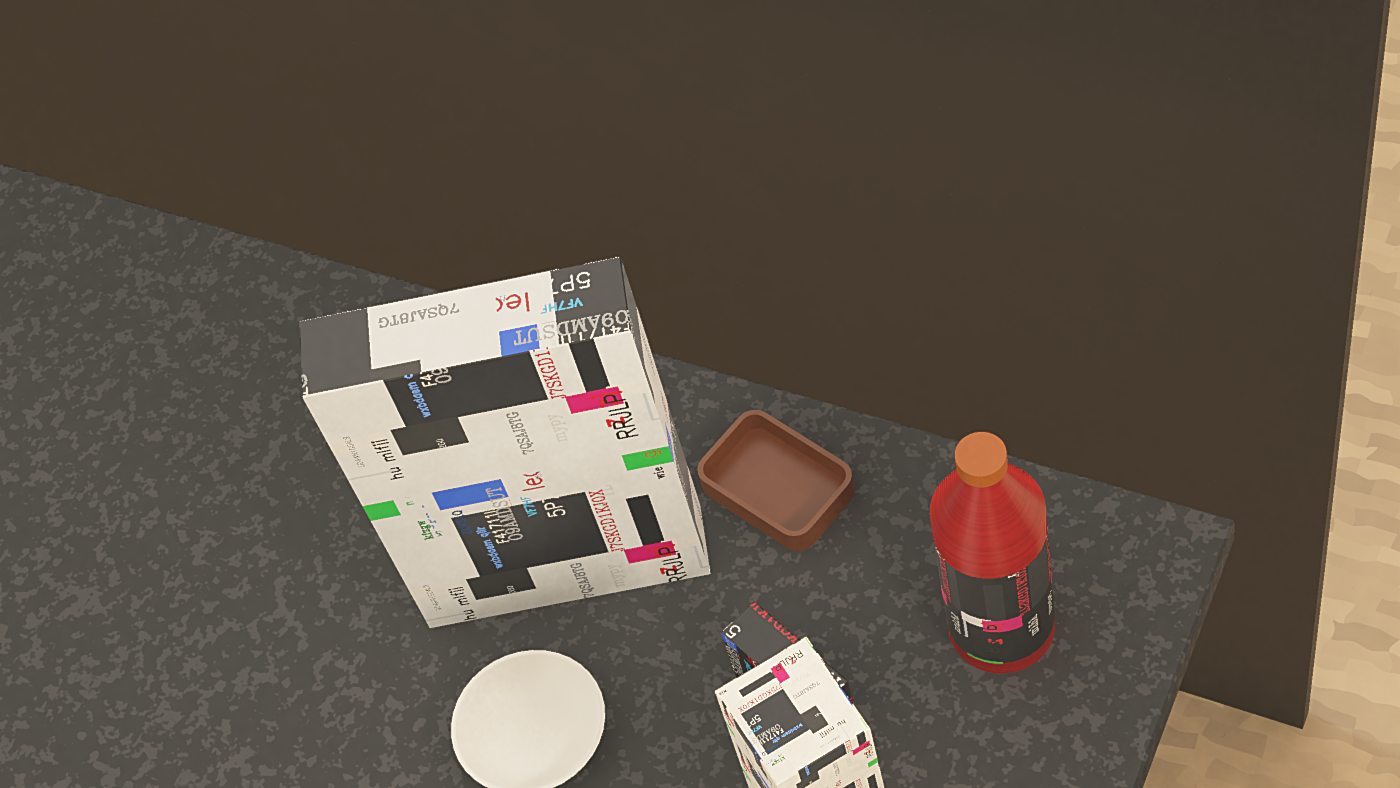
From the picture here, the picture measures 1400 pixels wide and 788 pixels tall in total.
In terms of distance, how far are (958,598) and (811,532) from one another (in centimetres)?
15.9

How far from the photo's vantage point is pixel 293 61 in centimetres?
218.3

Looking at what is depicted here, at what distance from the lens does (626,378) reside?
1.47m

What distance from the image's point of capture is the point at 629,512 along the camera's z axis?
1597 millimetres

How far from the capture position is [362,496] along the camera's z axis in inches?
60.59

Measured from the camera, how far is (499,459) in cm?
152.4

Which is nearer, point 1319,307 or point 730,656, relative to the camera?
point 730,656

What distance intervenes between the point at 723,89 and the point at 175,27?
571 millimetres

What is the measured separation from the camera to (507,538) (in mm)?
1604

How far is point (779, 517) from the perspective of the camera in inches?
66.55

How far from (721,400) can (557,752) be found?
28.6cm

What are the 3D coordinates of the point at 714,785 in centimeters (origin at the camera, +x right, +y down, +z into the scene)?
(0.9, 25.2, 159.6)

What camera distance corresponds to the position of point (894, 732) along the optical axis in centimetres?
159.6

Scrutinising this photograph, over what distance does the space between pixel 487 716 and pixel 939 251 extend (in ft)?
1.95

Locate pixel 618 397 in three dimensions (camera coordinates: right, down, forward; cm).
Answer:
(-4.9, 0.2, 148.4)

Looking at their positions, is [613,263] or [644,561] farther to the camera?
[644,561]

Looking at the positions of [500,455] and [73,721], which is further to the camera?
[73,721]
